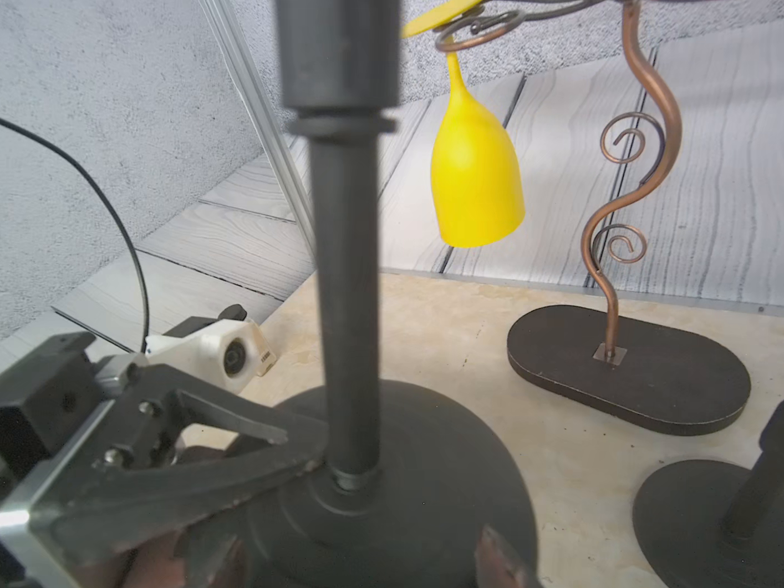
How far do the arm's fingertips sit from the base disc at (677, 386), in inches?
The base disc at (677, 386) is 15.4 in away.
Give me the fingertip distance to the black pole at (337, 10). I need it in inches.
It measures 4.1 in.
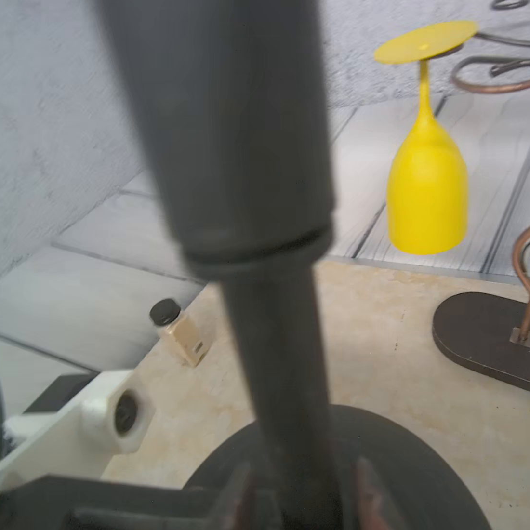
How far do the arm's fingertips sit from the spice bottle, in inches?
The spice bottle is 16.8 in away.
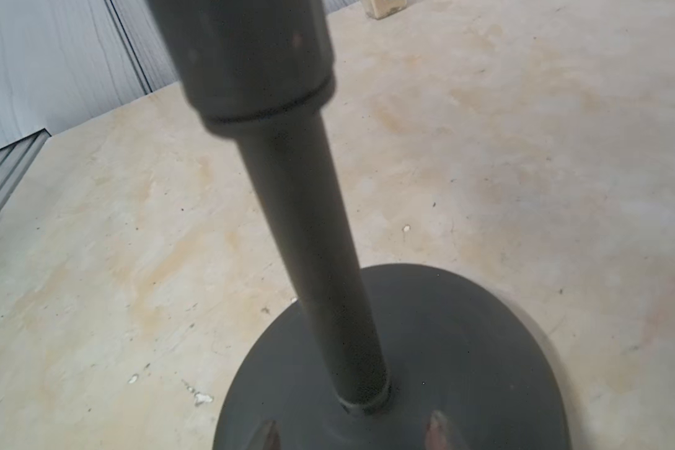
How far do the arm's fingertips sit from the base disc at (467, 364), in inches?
The base disc at (467, 364) is 2.1 in away.
